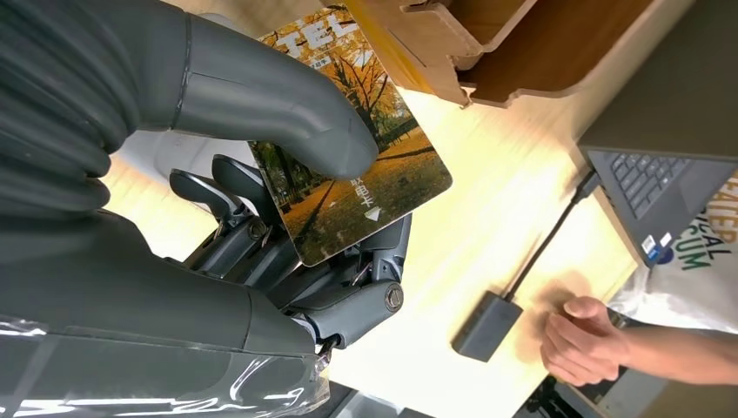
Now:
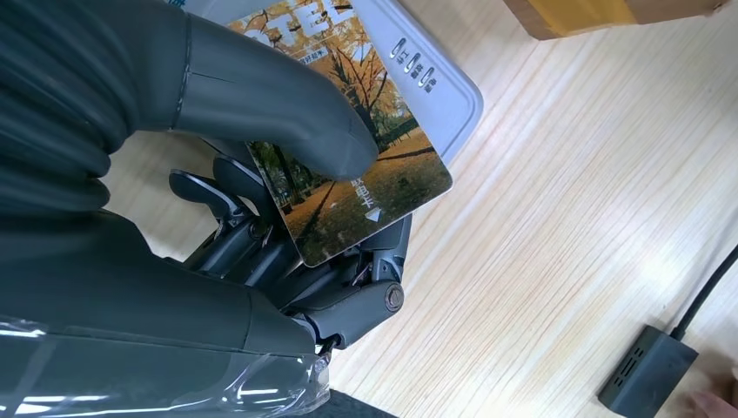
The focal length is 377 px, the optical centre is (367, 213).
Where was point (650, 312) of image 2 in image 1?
[491, 280]
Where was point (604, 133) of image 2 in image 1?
[453, 151]
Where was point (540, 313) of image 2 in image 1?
[405, 284]
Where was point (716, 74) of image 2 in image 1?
[537, 109]
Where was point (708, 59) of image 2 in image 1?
[531, 98]
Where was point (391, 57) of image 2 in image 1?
hidden
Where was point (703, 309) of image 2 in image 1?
[531, 278]
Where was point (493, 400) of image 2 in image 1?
[369, 349]
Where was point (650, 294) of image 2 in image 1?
[491, 268]
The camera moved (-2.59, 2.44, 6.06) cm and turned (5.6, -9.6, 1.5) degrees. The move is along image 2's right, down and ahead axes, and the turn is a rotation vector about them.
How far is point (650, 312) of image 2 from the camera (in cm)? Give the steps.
In image 1: (491, 280)
Lens distortion: small
With the camera's turn undone = (491, 280) rotated by (-5.6, 9.6, -1.5) degrees = (572, 321)
Parallax in x = 572 - 650 = -78 px
Pixels from centre = 572 - 367 = 205 px
Depth = (focal length × move right - pixels from centre × move ahead) / parallax = (377 × (-2.59) - 205 × 6.06) / (-78) = (-976.43 - 1242.3) / (-78) = -2218.73 / (-78) = 28.4 cm
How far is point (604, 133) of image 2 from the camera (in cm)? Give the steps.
In image 1: (453, 151)
Lens distortion: small
With the camera's turn undone = (453, 151) rotated by (-5.6, 9.6, -1.5) degrees = (520, 183)
Parallax in x = 520 - 604 = -84 px
Pixels from centre = 520 - 367 = 153 px
Depth = (focal length × move right - pixels from centre × move ahead) / parallax = (377 × (-2.59) - 153 × 6.06) / (-84) = (-976.43 - 927.18) / (-84) = -1903.61 / (-84) = 22.7 cm
